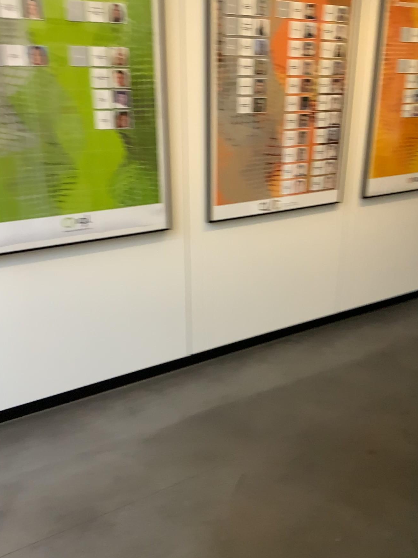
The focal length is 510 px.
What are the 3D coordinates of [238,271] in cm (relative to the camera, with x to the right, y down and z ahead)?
(17, -4, 289)

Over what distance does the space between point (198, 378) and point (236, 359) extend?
0.30 metres

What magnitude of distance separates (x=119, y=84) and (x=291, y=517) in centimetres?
189

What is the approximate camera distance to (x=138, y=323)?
2.67m

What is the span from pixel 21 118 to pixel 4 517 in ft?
5.09

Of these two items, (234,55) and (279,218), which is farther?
(279,218)

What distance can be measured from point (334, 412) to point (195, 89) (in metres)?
1.71

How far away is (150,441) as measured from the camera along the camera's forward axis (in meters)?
2.34

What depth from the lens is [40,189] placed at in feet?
7.14

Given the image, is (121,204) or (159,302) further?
(159,302)

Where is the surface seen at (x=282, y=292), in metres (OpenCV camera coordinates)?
(0.44, 0.08, 3.10)

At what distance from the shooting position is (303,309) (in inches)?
127

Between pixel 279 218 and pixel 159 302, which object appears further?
pixel 279 218

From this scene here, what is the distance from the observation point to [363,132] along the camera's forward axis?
9.78 ft

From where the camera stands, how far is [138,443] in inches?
91.7

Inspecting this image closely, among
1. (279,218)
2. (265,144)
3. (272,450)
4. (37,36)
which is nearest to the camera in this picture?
(37,36)

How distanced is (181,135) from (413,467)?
182 centimetres

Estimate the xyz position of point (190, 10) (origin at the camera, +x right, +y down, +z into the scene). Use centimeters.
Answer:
(-8, -121, 228)

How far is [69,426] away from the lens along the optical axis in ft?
8.00

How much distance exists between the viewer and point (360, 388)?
2.72m

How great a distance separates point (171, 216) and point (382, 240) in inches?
62.0

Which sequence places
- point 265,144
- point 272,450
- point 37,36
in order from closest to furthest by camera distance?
point 37,36 → point 272,450 → point 265,144

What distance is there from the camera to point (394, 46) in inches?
114
